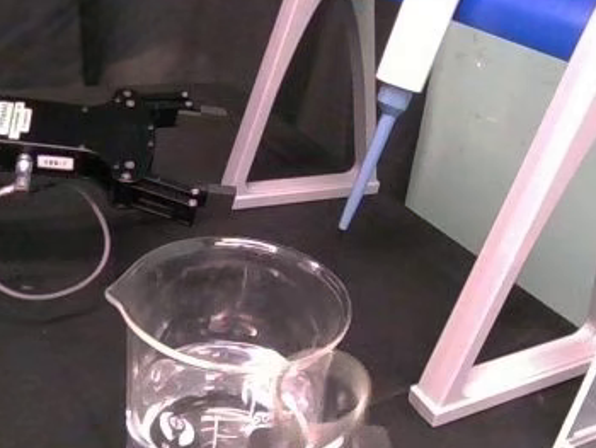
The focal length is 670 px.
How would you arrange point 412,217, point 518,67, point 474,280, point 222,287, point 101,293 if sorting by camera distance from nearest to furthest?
point 222,287 → point 474,280 → point 101,293 → point 412,217 → point 518,67

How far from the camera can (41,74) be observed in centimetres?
80.1

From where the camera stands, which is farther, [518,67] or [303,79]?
[303,79]

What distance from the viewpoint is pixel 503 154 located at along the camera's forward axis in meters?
0.92

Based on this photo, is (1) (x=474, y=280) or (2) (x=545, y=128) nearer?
(2) (x=545, y=128)

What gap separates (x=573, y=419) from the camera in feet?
1.24

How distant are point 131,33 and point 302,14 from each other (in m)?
0.37

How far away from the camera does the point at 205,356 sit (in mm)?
331

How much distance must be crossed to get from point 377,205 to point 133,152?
0.30 m

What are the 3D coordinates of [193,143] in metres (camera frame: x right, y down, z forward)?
(-0.113, -0.086, 0.717)

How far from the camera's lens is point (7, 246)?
490 mm

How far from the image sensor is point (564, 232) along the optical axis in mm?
861

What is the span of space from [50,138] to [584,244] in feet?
2.20

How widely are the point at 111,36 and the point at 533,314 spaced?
0.59 meters

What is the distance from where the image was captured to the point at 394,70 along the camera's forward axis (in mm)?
401

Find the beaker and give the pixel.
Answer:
(227,361)

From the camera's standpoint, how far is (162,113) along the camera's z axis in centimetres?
45.7

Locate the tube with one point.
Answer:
(324, 413)

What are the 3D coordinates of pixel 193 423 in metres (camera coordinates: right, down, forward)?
(-0.040, 0.075, 0.250)
